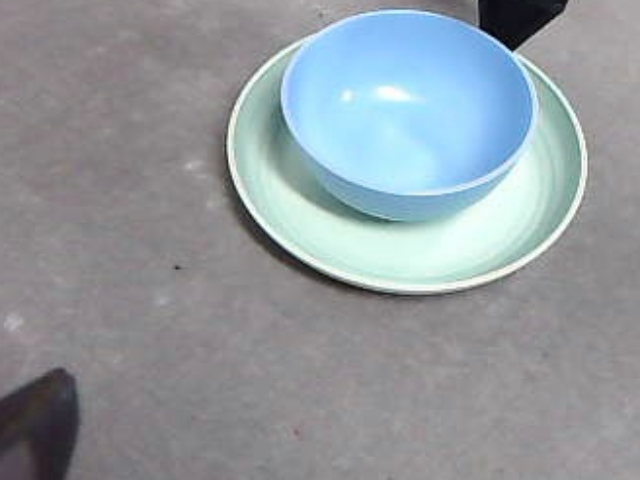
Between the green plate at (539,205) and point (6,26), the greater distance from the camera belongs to point (6,26).
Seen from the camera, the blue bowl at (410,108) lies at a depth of 21 inches.
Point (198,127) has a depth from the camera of 21 inches.
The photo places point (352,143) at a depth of 20 inches.
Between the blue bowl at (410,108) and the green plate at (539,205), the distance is 4 inches.
